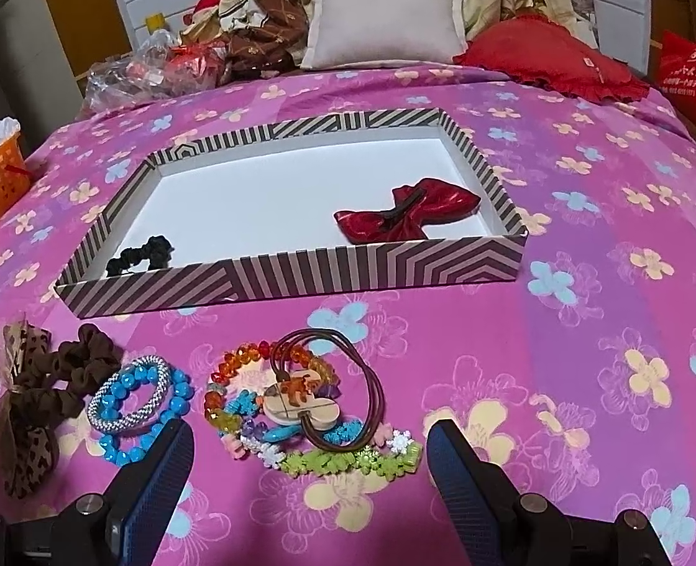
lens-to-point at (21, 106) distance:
1.189 meters
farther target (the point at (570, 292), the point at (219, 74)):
the point at (219, 74)
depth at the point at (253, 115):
0.493 meters
